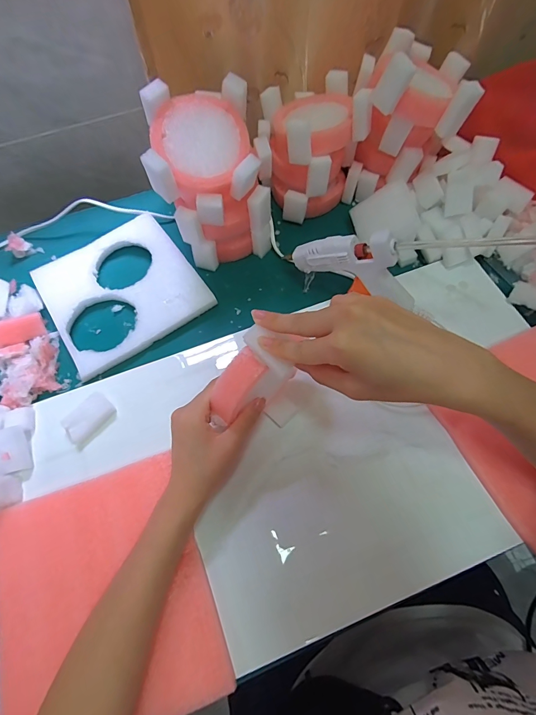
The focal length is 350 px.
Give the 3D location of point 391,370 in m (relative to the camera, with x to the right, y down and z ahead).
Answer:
(0.070, 0.007, 0.202)

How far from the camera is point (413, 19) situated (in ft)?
1.78

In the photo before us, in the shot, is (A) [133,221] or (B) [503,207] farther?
(A) [133,221]

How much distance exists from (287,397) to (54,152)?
55.5 centimetres

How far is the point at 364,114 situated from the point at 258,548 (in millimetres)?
468

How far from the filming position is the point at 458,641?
38.7 cm

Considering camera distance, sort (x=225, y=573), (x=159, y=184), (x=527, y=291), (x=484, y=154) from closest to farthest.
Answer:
(x=225, y=573) < (x=159, y=184) < (x=527, y=291) < (x=484, y=154)

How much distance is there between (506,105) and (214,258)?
1.403ft

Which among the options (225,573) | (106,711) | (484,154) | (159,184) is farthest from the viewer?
(484,154)

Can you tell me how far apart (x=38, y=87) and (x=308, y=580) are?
70.1 centimetres

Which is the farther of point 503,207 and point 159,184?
point 503,207

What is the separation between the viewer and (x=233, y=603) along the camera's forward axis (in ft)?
0.99

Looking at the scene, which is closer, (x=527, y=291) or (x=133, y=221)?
(x=527, y=291)

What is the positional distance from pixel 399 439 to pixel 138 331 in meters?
0.31

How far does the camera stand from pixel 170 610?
0.29 m

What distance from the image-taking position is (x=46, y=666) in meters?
0.28

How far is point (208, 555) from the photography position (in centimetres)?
31.8

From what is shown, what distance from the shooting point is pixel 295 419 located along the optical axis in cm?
36.5

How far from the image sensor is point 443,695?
26.0cm

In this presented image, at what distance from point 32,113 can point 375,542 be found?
0.71 metres

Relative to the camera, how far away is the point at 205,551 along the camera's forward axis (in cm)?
32.0

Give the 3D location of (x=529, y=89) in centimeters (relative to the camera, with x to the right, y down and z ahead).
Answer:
(32.0, -32.7, 43.3)

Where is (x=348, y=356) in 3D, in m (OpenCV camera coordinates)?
(0.046, -0.001, 0.203)
